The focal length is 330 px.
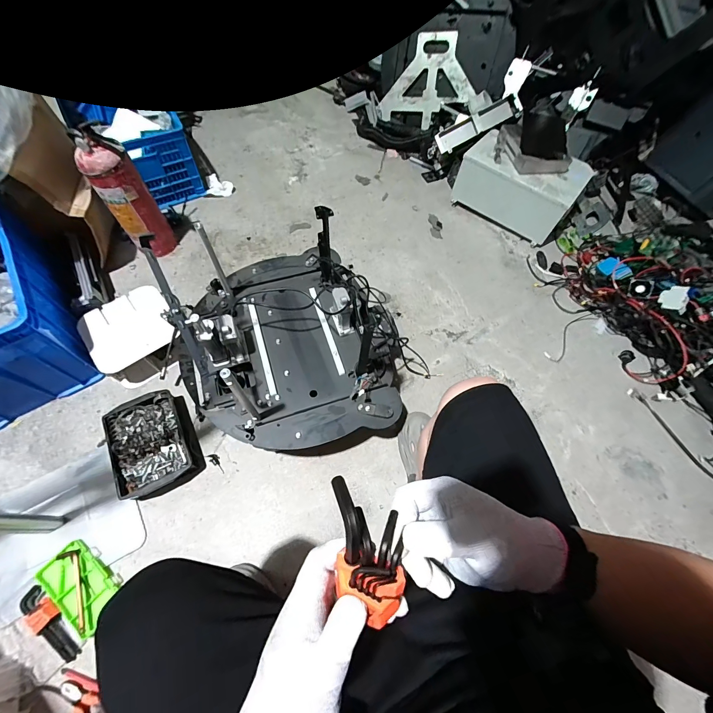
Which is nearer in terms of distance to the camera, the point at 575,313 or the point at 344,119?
the point at 575,313

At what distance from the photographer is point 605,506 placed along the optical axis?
87.4cm

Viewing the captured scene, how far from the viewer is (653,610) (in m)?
0.294

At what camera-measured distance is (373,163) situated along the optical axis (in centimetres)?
148.8

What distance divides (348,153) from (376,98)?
1.145 ft

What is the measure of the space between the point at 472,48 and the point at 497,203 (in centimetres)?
66.2

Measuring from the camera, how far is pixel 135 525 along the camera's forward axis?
2.704 feet

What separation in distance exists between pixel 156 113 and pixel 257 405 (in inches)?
49.88

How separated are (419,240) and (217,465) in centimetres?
106.2

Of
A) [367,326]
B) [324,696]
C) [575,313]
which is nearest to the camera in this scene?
[324,696]

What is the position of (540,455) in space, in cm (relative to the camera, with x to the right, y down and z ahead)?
(24.3, 13.1, 43.1)

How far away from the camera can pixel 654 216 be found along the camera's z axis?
47.94 inches

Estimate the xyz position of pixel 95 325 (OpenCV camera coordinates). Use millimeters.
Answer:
(-774, -92, 970)

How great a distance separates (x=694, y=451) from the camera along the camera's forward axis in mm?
943

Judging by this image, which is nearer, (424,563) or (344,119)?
(424,563)

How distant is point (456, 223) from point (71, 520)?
153.0 cm

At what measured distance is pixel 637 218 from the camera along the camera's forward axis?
1.265m

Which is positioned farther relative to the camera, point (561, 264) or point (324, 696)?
point (561, 264)

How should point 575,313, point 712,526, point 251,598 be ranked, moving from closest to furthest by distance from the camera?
point 251,598, point 712,526, point 575,313

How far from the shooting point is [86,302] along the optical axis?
1.014 meters

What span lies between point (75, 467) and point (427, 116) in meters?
1.840

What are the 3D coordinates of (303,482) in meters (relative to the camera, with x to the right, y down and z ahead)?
(-0.145, 0.342, 0.891)

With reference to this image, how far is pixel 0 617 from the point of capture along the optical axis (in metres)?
0.727
